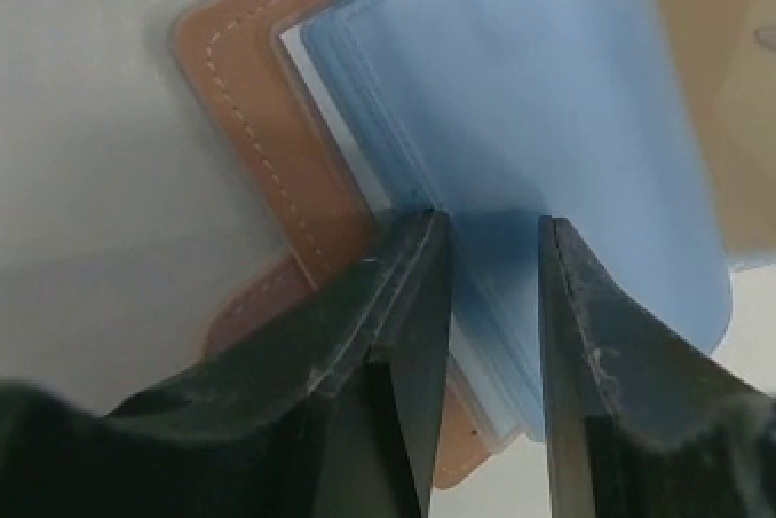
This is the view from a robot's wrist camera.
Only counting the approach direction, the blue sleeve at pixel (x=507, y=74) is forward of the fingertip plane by 0.7 inches.
